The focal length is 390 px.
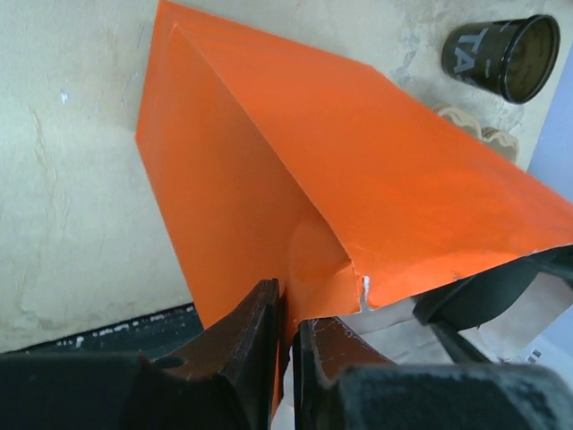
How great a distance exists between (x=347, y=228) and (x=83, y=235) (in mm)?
307

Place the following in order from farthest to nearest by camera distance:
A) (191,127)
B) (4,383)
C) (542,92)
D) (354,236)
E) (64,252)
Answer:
(542,92), (64,252), (191,127), (354,236), (4,383)

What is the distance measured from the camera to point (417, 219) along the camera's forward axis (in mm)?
135

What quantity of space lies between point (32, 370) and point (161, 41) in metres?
0.283

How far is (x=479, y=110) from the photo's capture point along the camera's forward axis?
0.535 m

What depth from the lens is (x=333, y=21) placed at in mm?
374

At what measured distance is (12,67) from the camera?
0.910ft

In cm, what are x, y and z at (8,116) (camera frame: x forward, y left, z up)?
(28.9, 20.1, 7.2)

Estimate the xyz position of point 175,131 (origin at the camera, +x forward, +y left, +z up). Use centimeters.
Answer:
(24.6, 6.9, 5.3)

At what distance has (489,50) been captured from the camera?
0.390 metres

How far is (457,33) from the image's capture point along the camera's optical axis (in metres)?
0.436

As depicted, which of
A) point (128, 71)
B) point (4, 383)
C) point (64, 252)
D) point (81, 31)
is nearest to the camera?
point (4, 383)

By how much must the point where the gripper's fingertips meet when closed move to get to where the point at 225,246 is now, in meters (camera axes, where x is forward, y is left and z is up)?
(0.034, 0.029, 0.011)

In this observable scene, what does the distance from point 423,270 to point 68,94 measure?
11.73 inches

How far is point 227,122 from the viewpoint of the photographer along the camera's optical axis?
0.603ft

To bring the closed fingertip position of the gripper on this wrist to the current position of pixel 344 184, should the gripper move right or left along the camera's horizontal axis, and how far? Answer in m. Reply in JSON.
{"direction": "right", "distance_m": 0.021}

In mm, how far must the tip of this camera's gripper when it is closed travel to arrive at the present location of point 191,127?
119

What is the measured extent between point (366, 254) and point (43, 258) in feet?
1.087

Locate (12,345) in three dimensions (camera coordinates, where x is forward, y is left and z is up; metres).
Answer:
(0.364, 0.252, -0.120)

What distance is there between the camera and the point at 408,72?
44.6 centimetres

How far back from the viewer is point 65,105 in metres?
0.302

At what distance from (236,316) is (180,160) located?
157 millimetres

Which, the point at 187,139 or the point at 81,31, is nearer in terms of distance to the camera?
the point at 187,139

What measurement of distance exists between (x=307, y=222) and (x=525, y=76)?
0.440 m

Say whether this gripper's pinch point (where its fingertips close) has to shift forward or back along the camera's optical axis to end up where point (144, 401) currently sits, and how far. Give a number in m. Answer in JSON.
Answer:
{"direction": "back", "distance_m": 0.109}

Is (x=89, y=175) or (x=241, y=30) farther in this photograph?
(x=89, y=175)
